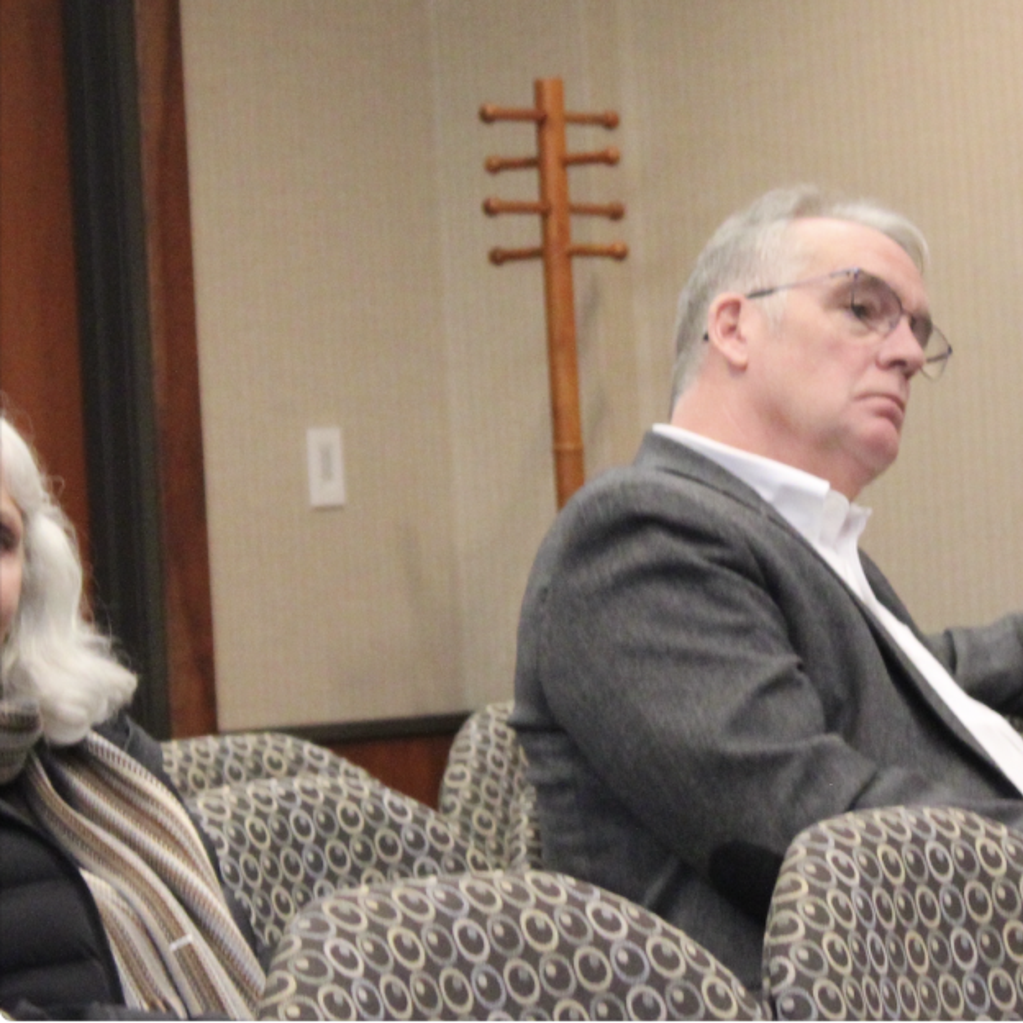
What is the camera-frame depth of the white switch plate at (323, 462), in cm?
758.5
